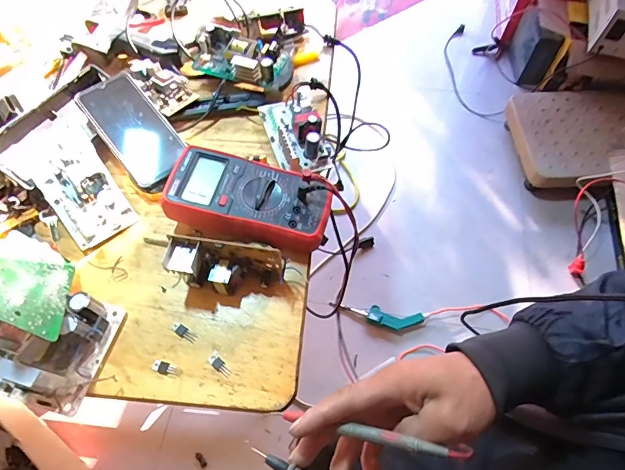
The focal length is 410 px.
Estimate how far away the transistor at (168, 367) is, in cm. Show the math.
Edges: (152, 364), (181, 372)
Physical span across the view ≈ 3.1 cm
Apparent span = sqrt((181 - 152)^2 + (372 - 364)^2) = 30 px
Distance from the camera = focal length * physical span / apparent span = 410 * 3.1 / 30 = 42.4 cm
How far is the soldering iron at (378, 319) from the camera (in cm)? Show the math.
Edges: (340, 307), (424, 321)
Physical span across the view ≈ 20.5 cm
Apparent span = sqrt((424 - 340)^2 + (321 - 307)^2) = 85 px
Distance from the camera = focal length * physical span / apparent span = 410 * 20.5 / 85 = 98.9 cm
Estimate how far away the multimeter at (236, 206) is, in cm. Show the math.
Edges: (166, 181), (326, 226)
Physical span across the view ≈ 19.0 cm
Apparent span = sqrt((326 - 166)^2 + (226 - 181)^2) = 166 px
Distance from the camera = focal length * physical span / apparent span = 410 * 19.0 / 166 = 46.9 cm
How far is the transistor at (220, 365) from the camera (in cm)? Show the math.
Edges: (210, 354), (228, 376)
Physical span across the view ≈ 2.8 cm
Apparent span = sqrt((228 - 210)^2 + (376 - 354)^2) = 28 px
Distance from the camera = focal length * physical span / apparent span = 410 * 2.8 / 28 = 41.0 cm
